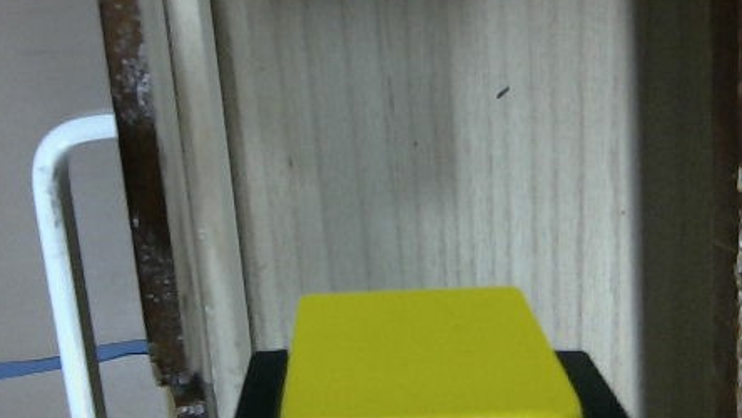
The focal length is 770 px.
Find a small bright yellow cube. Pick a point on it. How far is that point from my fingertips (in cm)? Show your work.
Where the fingertips would meet: at (418, 393), depth ~ 16.0 cm
Small bright yellow cube: at (430, 400), depth ~ 12.8 cm
Ahead = object depth - fingertip depth = 12.8 - 16.0 = -3.2 cm
Right of the fingertips ~ -0.1 cm
Down from the fingertips ~ -1.0 cm
Total distance = sqrt(ahead**2 + right**2 + down**2) = sqrt((-3.2)**2 + (-0.1)**2 + (-1.0)**2) = 3.4 cm
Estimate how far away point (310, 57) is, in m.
0.252
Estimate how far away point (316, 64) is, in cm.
25.2
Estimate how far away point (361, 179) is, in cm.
26.2
